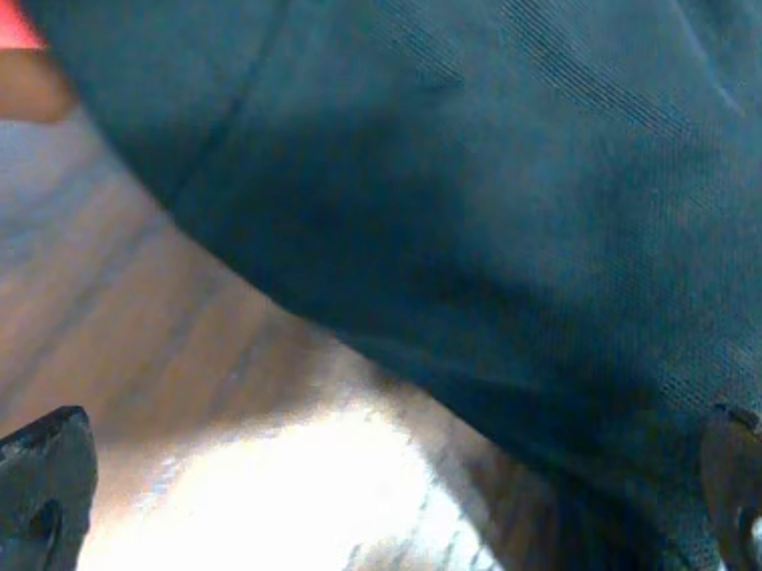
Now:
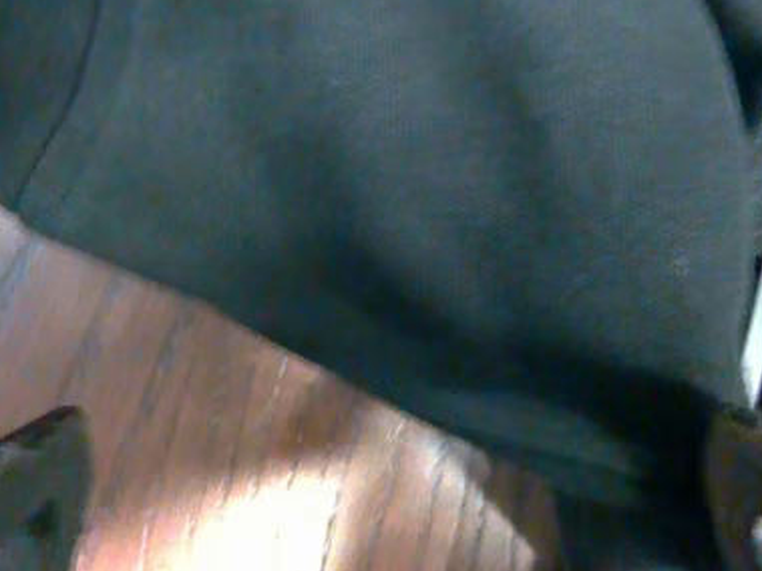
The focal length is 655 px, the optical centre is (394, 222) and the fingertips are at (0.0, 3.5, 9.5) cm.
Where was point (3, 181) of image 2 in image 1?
[161, 165]
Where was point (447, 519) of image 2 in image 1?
[458, 569]
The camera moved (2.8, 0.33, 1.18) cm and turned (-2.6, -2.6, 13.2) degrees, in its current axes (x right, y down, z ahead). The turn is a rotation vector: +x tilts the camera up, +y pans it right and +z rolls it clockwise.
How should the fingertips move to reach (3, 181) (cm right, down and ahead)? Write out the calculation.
Same point in image 1: (161, 165)
Lens distortion: small
Without the rotation = (161, 165) rotated by (2.6, 2.6, -13.2) degrees = (183, 187)
Disparity in x = 183 − 3 = 180 px
Pixels from centre = 183 − 394 = -211 px
Depth = (focal length × move right − pixels from centre × move ahead) ÷ disparity = (655 × 2.8 − (-211) × 1.18) ÷ 180 = (1834 − (-248.98)) ÷ 180 = 2082.98 ÷ 180 = 11.6 cm
Right of the camera = (x − centre x) × depth ÷ focal length = (3 − 394) × 11.6 ÷ 655 = -6.9 cm
Down from the camera = (y − centre y) × depth ÷ focal length = (181 − 222) × 11.6 ÷ 655 = -0.7 cm
Offset = (right, down, depth) − fingertips = (-6.9, -0.7, 11.6) − (0.0, 3.5, 9.5) = (-6.9, -4.2, 2.1) cm
Would the fingertips close on that exact spot? no
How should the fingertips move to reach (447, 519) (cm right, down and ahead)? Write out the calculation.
Same point in image 1: (458, 569)
Lens distortion: small
Without the rotation = (458, 569) rotated by (2.6, 2.6, -13.2) degrees = (559, 508)
Disparity in x = 559 − 447 = 112 px
Pixels from centre = 559 − 394 = 165 px
Depth = (focal length × move right − pixels from centre × move ahead) ÷ disparity = (655 × 2.8 − 165 × 1.18) ÷ 112 = (1834 − 194.7) ÷ 112 = 1639.3 ÷ 112 = 14.6 cm
Right of the camera = (x − centre x) × depth ÷ focal length = (447 − 394) × 14.6 ÷ 655 = 1.2 cm
Down from the camera = (y − centre y) × depth ÷ focal length = (519 − 222) × 14.6 ÷ 655 = 6.6 cm
Offset = (right, down, depth) − fingertips = (1.2, 6.6, 14.6) − (0.0, 3.5, 9.5) = (1.2, 3.1, 5.1) cm
Would the fingertips close on that exact spot? no
